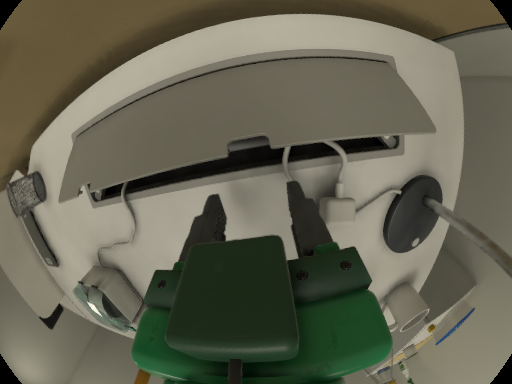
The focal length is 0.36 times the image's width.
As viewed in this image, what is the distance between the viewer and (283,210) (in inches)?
8.63

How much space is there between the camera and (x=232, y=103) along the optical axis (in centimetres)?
14.1

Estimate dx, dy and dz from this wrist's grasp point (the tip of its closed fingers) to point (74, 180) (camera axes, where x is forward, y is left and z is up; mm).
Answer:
(-9, 230, 23)

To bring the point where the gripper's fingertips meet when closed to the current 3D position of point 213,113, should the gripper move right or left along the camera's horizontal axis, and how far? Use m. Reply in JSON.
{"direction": "left", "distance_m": 0.035}

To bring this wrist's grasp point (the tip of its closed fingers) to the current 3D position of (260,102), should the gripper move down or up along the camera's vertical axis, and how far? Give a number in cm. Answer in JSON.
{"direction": "up", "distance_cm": 8.1}

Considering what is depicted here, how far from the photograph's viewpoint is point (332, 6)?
0.14 metres

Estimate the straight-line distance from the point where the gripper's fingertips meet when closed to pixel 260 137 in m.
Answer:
0.10

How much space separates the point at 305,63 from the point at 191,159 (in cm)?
14.9

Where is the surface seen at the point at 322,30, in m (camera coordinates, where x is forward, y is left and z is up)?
(0.140, -0.075, 0.183)

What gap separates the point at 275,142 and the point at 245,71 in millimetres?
96

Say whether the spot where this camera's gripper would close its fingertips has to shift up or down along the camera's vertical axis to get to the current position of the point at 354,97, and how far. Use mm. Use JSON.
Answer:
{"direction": "up", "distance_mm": 91}

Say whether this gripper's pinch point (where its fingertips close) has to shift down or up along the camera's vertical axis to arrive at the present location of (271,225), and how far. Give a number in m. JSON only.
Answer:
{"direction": "down", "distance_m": 0.034}

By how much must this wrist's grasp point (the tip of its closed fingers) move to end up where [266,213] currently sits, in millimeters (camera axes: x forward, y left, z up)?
(63, -14, -18)

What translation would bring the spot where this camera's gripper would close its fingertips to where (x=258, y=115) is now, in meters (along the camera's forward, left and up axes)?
(-0.025, -0.003, 0.067)

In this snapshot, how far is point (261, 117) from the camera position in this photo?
0.13 metres

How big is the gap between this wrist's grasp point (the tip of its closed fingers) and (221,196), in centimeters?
6.9

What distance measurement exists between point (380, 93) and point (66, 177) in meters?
0.39

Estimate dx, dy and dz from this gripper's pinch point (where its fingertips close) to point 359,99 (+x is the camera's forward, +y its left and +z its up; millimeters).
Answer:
(-30, -92, 89)

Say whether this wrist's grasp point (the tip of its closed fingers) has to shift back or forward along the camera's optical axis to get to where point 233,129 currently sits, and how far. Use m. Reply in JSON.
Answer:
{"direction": "back", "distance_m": 0.027}

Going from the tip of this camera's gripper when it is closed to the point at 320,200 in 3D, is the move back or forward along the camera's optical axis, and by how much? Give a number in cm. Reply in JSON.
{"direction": "forward", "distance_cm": 3.8}
